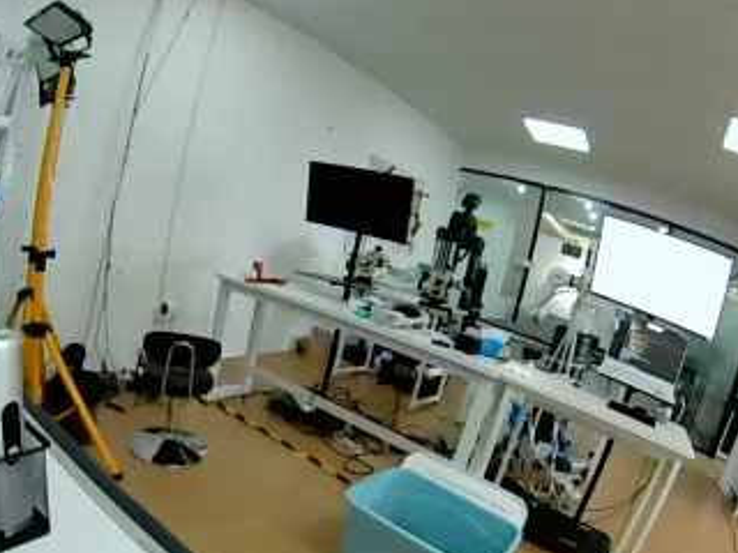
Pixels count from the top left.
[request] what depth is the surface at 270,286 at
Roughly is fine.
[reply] I'd estimate 2.48 m.
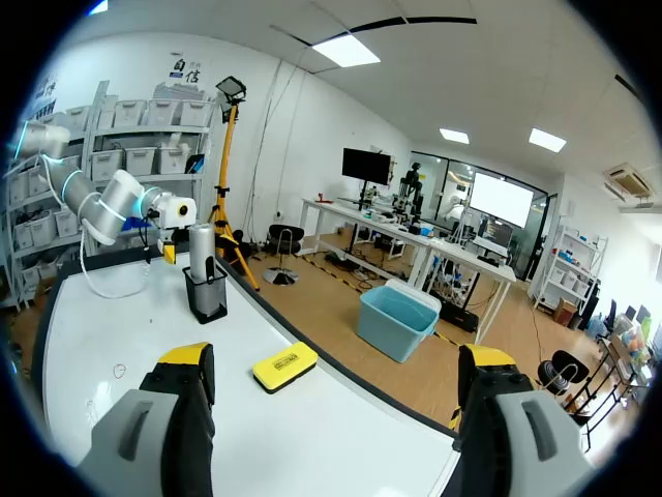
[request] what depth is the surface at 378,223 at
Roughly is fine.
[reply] I'd estimate 1.97 m.
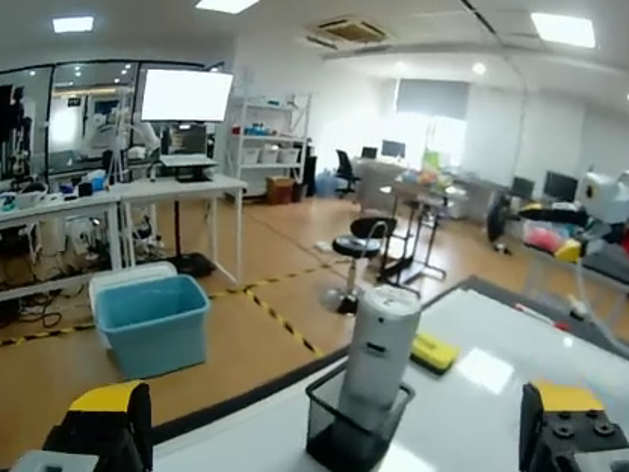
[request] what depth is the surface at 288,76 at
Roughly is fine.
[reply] I'd estimate 4.70 m.
